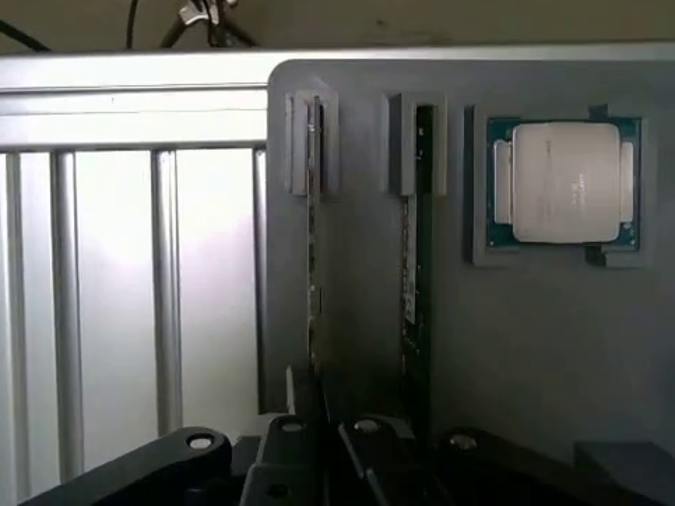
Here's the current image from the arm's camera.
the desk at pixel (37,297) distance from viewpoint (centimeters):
21.6
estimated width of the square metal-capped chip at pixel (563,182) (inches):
2.0
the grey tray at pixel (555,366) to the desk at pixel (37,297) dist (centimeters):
20.1
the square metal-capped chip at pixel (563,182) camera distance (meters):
0.190
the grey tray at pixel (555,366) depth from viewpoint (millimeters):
205
